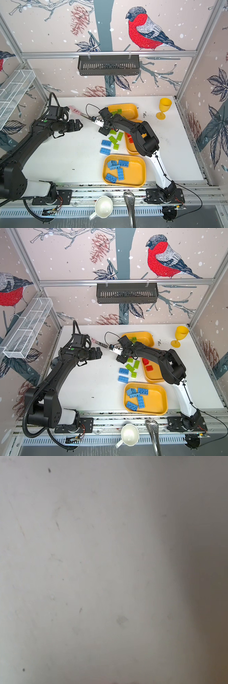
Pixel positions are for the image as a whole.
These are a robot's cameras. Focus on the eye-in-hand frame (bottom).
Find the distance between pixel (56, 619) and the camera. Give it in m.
0.100 m.

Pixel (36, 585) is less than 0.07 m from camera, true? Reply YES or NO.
NO.

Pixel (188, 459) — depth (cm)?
12.8 cm.

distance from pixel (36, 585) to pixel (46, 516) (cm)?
2.9 cm.

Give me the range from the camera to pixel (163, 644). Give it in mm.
113 mm.

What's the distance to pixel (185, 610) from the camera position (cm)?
11.9 cm.

